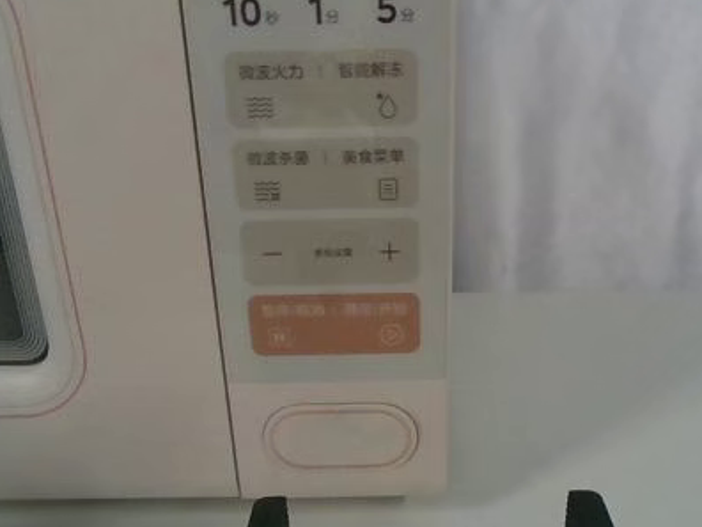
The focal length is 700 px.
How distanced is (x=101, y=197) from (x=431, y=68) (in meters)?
0.114

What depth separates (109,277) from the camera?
0.799 ft

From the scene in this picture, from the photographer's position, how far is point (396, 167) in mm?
224

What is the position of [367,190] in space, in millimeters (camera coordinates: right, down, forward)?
(6, -23, 227)

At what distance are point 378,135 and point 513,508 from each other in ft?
0.533

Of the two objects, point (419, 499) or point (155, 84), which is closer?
point (155, 84)

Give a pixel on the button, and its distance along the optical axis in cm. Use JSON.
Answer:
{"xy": [339, 435], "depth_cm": 26.1}

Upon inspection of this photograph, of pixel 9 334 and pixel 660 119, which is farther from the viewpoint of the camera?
pixel 660 119

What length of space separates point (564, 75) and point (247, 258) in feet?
1.181

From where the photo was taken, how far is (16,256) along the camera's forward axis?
0.246 m

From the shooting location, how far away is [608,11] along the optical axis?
491 millimetres

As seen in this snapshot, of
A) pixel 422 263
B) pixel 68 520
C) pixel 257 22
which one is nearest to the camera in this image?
pixel 257 22

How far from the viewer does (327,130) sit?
0.725ft

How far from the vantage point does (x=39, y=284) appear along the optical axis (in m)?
0.248

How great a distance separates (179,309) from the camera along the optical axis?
246mm

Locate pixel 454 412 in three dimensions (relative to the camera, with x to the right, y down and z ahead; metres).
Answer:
(0.052, 0.074, 0.343)

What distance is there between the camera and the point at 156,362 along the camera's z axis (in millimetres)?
254

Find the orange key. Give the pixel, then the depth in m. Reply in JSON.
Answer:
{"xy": [334, 329], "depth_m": 0.245}

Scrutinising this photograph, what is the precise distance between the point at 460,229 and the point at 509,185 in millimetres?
52
